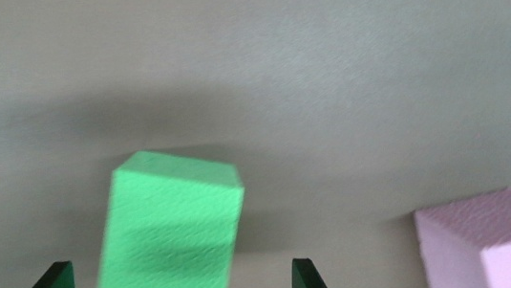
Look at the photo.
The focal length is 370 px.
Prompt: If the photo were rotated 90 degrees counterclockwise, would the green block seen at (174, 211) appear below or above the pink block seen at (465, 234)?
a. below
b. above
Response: a

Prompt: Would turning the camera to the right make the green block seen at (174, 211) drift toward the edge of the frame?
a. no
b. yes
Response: b

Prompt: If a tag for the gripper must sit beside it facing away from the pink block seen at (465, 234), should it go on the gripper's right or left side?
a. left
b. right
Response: a

